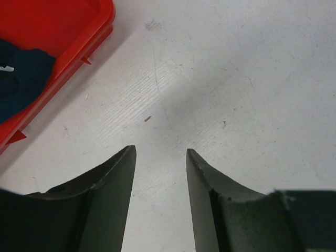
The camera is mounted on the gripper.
- the navy t-shirt at [21, 79] left/right of gripper: left
- forward reach from the jaw tips to the navy t-shirt at [21, 79]: 7.9 centimetres
